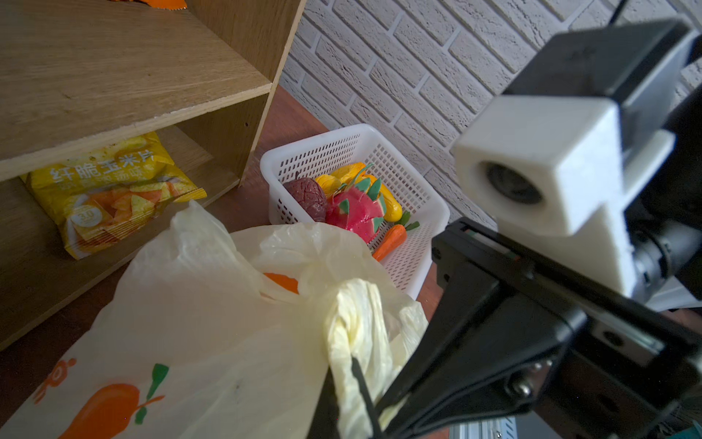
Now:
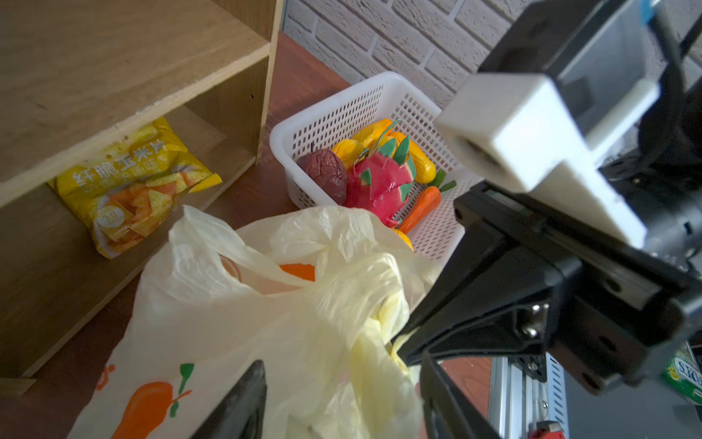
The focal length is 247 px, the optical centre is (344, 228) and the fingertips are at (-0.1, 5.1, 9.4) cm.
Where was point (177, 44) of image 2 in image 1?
[194, 69]
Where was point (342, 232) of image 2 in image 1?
[332, 248]
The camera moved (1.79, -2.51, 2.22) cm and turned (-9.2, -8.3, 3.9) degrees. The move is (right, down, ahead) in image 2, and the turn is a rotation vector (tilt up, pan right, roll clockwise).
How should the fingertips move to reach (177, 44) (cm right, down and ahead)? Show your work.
Match in image 1: (194, 69)
Lens distortion: small
Corrected for the turn = (194, 69) rotated by (9.2, 8.3, -3.9) degrees = (213, 33)
Shift in x = 213 - 177 = 36 px
Pixels from centre = 213 - 344 = -131 px
Depth = (focal length * move right - pixels from centre * move ahead) / shift = (247 * 1.79 - (-131) * 2.22) / 36 = (442.13 - (-290.82)) / 36 = 732.95 / 36 = 20.4 cm
Right of the camera ≈ -13.9 cm
Down from the camera ≈ -14.3 cm
Offset = (right, down, depth) - fingertips = (-13.9, -14.3, 20.4) - (-0.1, 5.1, 9.4) = (-13.8, -19.4, 11.0) cm
Between the fingers? no
